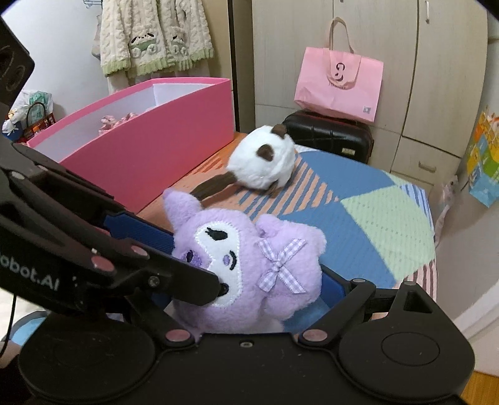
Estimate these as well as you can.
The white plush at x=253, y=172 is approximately 70mm in width.
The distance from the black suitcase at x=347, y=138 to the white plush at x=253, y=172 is 650mm.
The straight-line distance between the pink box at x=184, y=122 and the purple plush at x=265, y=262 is 233mm.
